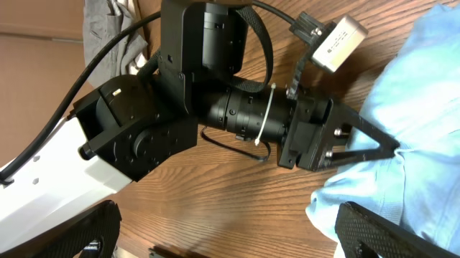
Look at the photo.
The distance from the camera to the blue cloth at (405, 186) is 19.4 cm.
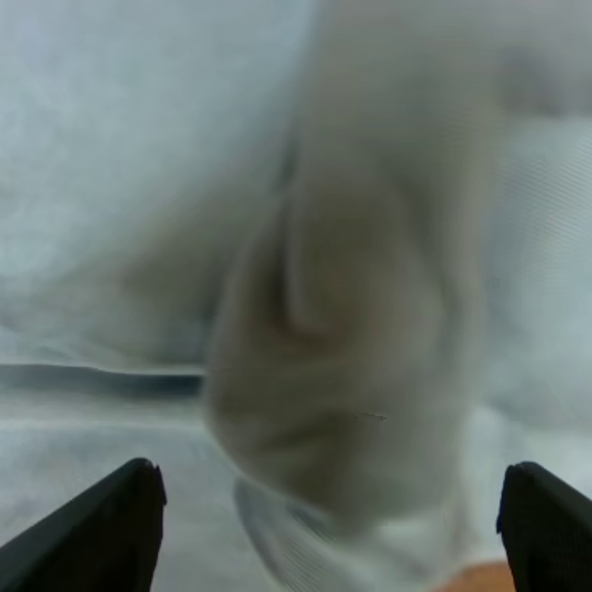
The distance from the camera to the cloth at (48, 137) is 12.1 cm.
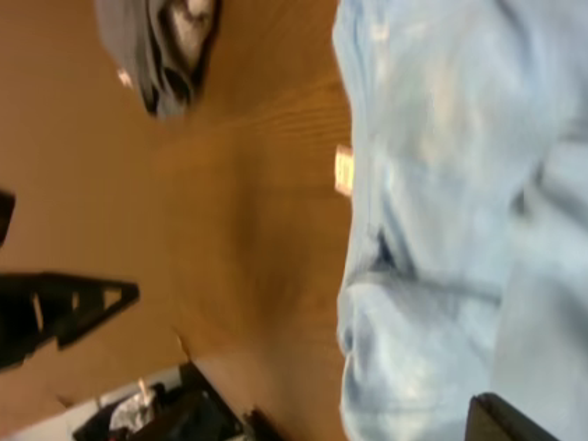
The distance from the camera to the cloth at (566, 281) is 15.0 cm.
